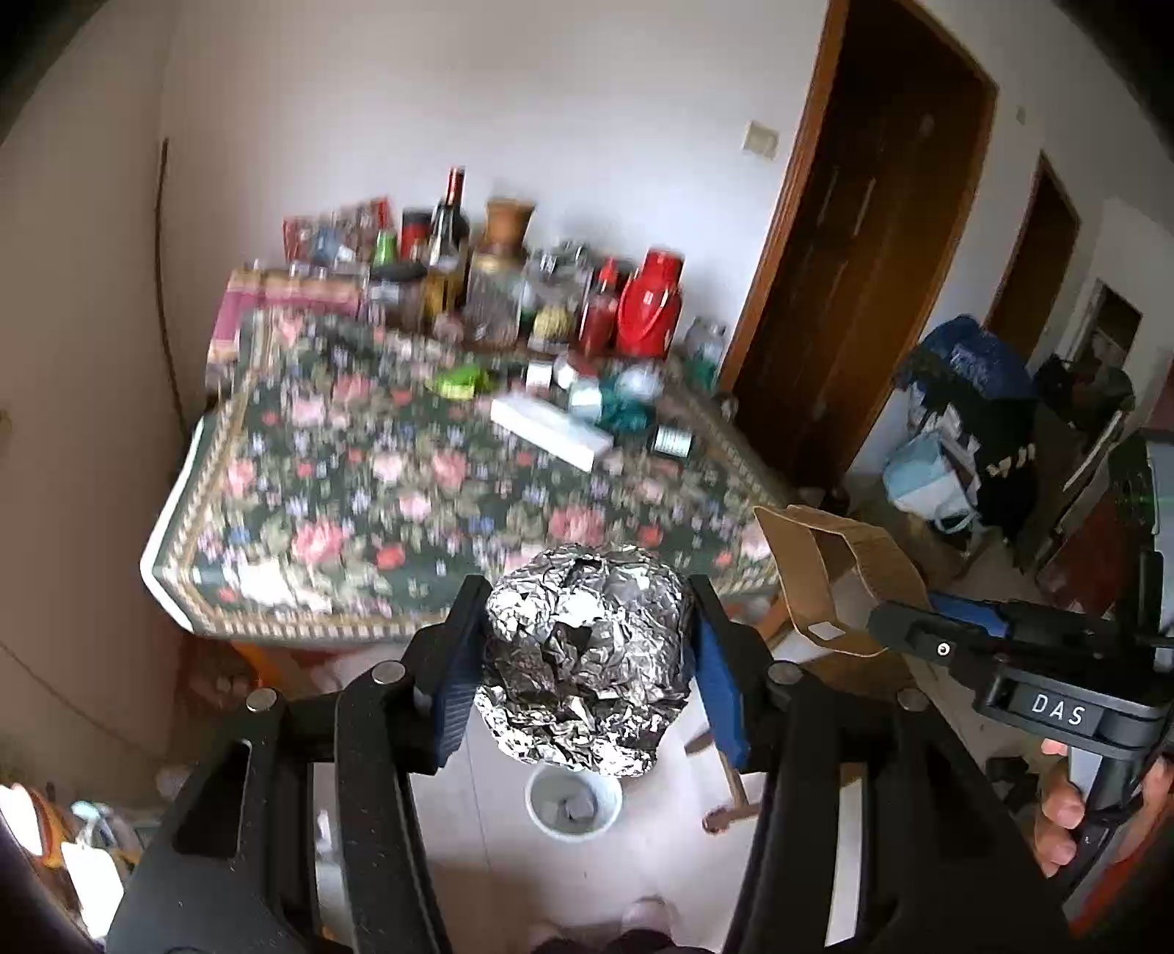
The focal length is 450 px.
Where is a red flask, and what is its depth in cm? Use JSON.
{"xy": [650, 305], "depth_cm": 70.5}
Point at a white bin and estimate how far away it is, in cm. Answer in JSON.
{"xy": [573, 804], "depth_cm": 78.1}
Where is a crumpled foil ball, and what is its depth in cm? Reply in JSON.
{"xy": [584, 661], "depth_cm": 9.2}
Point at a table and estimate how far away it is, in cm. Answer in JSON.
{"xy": [221, 588], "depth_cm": 31.7}
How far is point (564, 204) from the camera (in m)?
0.865
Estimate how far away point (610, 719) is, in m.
0.092
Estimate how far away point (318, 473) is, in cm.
43.7
